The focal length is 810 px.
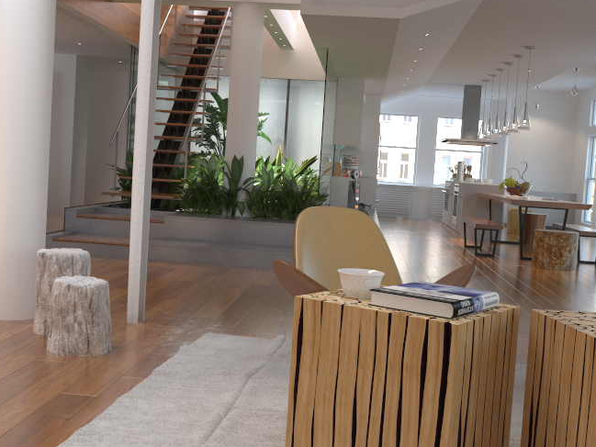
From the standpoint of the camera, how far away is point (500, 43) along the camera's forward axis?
967 centimetres

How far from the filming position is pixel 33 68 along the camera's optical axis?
4.32m

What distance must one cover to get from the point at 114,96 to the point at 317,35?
5745 millimetres

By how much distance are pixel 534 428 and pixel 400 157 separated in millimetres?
14779

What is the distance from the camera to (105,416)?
2866 mm

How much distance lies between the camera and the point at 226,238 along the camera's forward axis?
787cm

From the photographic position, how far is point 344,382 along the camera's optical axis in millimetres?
2456

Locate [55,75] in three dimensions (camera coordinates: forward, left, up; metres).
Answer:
(11.83, 3.54, 2.16)

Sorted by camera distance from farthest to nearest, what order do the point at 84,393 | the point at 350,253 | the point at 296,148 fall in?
the point at 296,148
the point at 350,253
the point at 84,393

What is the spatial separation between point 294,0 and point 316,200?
2.08 meters

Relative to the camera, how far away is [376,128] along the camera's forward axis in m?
14.4

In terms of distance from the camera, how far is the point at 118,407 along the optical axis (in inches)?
118

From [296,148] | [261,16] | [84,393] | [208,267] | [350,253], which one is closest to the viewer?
[84,393]

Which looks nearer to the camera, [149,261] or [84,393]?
[84,393]

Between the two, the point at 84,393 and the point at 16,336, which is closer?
the point at 84,393

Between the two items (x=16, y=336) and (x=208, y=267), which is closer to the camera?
(x=16, y=336)

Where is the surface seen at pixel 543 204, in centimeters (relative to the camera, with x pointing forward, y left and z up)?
(919, -275, 22)

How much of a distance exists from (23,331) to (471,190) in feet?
29.5

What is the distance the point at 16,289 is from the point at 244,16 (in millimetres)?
4779

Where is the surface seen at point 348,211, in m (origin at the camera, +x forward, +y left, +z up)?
(4.04, -0.25, 0.06)

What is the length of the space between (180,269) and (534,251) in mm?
4080

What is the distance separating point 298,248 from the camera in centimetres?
380

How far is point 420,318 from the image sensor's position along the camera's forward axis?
2313mm
